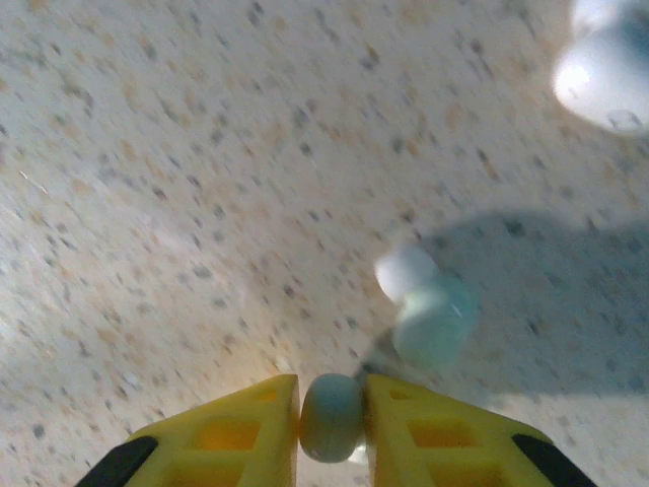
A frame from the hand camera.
the earbud at pixel (333, 417) width across (inches)	0.5
sensor-to-earbud at pixel (333, 417) distance (inches)	3.3
